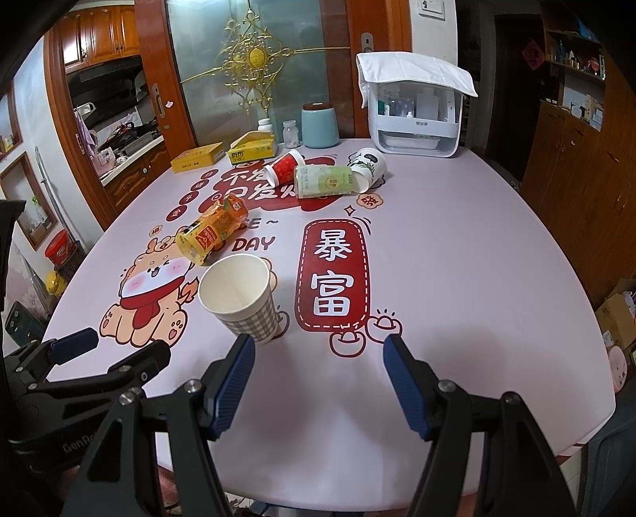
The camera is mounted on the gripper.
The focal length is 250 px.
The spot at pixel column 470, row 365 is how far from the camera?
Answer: 0.219 meters
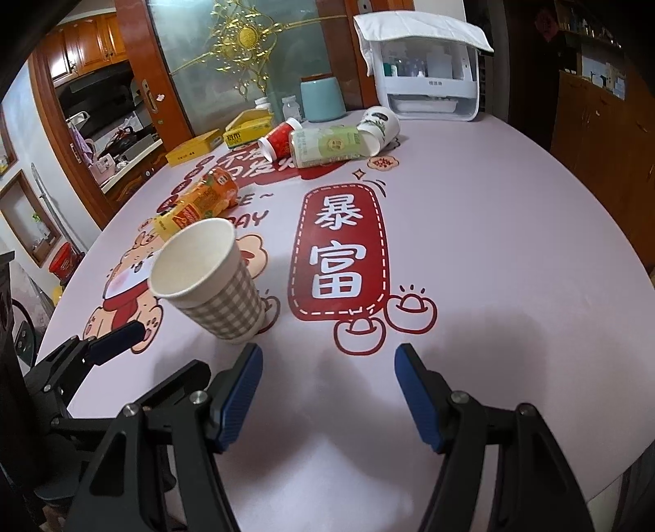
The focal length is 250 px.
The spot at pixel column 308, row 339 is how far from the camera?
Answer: 0.191 meters
